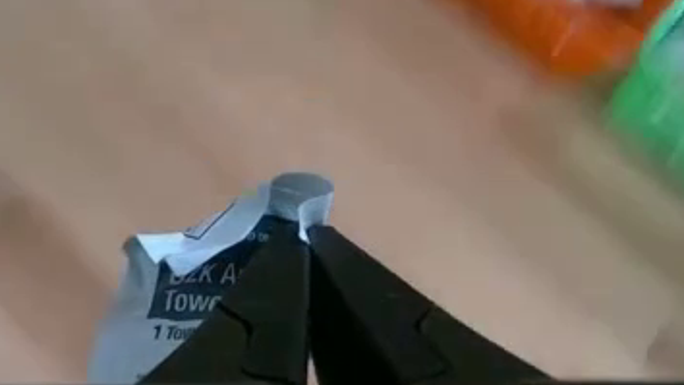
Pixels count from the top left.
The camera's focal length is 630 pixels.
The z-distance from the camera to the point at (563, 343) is 29 centimeters.
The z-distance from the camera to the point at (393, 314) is 7 centimeters.
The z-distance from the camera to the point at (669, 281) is 31 centimeters.
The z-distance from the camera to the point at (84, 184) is 26 centimeters.
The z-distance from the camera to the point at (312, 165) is 29 centimeters.
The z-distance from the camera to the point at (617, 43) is 28 centimeters.
